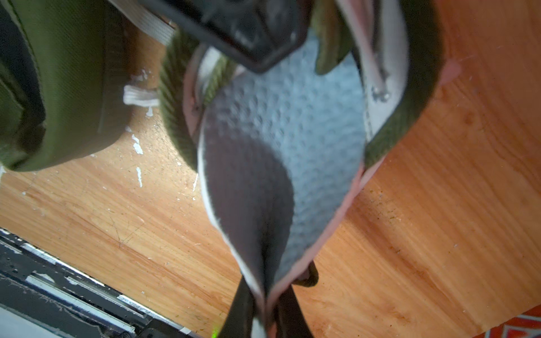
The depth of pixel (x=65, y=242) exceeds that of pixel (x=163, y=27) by 7.2 cm.
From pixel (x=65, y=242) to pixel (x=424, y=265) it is 39.1 cm.
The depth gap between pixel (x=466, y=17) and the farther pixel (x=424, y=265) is 7.9 cm.
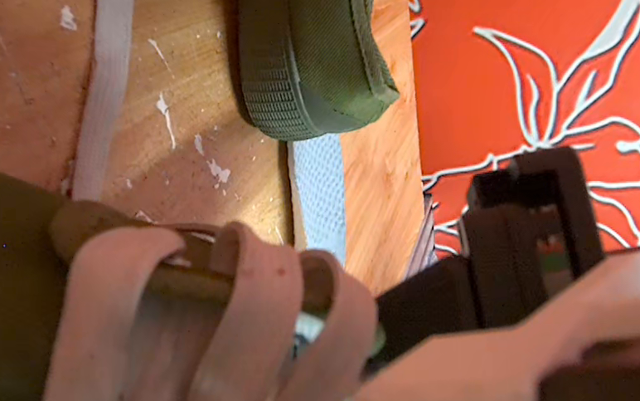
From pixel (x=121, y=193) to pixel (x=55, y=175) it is 3.0 cm.
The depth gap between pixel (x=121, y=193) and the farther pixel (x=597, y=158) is 52.2 cm.
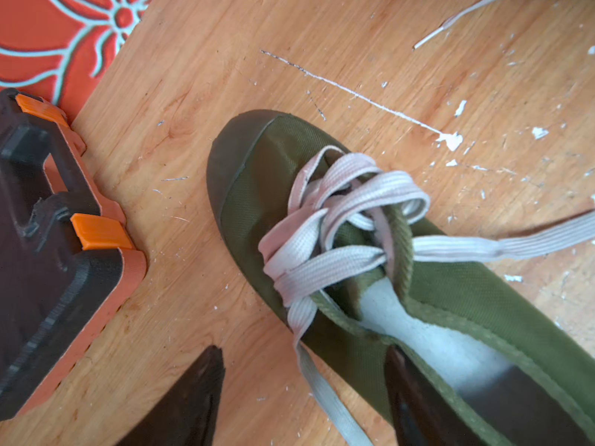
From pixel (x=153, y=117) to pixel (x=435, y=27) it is 26.9 cm.
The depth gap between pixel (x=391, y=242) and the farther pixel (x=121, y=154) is 19.3 cm.
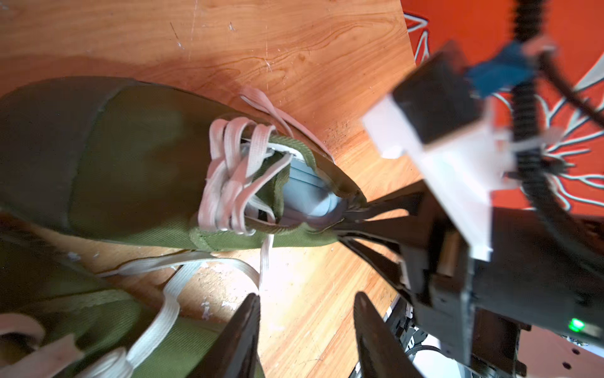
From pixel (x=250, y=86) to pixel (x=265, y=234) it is 14.3 cm.
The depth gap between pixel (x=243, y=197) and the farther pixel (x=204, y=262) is 6.9 cm.
